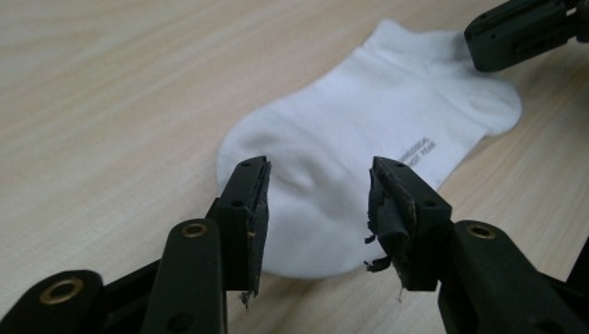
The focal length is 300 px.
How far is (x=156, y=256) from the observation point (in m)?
0.11

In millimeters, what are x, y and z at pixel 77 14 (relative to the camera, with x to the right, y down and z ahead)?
(-118, -83, 162)

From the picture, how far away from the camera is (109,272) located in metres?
0.11

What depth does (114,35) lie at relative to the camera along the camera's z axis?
0.16 metres

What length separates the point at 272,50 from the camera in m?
0.17

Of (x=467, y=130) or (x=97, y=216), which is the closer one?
(x=97, y=216)

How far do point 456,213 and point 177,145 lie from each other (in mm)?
131

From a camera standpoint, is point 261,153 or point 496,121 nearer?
point 261,153

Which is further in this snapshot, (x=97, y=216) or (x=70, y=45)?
(x=70, y=45)

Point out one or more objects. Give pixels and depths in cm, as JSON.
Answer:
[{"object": "sock", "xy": [346, 159], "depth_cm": 14.0}]

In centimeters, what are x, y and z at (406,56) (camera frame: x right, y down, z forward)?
(6.5, -6.5, 17.6)

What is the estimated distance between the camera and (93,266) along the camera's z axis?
10.8 centimetres

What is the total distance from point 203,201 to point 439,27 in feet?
0.63

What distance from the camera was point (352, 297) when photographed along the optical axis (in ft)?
0.38

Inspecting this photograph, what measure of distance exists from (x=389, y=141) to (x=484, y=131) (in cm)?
5.4

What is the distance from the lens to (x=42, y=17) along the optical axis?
158 mm

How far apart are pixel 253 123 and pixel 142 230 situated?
64mm

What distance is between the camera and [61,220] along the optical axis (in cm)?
11.3
